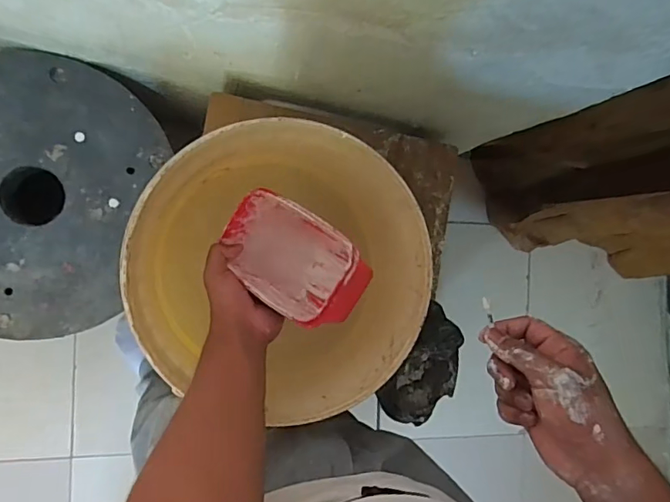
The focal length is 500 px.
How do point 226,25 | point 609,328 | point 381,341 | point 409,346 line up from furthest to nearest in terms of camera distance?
point 609,328 → point 226,25 → point 381,341 → point 409,346

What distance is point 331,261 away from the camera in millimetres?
586

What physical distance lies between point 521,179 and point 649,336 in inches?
30.04

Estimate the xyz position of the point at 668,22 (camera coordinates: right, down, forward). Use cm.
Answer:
(30.7, -21.1, 46.1)

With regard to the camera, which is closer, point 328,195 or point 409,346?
point 409,346

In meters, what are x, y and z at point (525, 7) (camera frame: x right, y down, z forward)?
(0.187, -0.239, 0.491)

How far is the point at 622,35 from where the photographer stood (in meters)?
0.506

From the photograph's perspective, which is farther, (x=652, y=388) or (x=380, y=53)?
(x=652, y=388)

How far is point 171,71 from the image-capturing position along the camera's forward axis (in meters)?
0.887

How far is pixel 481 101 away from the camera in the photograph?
731 mm

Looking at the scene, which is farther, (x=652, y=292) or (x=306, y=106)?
(x=652, y=292)

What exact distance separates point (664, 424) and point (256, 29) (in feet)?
5.395

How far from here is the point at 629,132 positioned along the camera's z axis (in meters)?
0.881

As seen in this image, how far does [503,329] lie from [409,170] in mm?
536

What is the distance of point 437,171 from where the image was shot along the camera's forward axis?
0.895m

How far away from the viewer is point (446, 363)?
2.762 ft

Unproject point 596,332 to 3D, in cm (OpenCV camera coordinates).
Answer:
(78.8, 24.7, 150.7)

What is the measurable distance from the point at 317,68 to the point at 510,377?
53.0 centimetres

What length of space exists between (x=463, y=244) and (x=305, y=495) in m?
1.063

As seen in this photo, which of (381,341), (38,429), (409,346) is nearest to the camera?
(409,346)

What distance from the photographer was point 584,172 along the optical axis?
1030mm

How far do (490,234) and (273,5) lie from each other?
38.21 inches

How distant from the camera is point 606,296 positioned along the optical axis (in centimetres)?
145.7
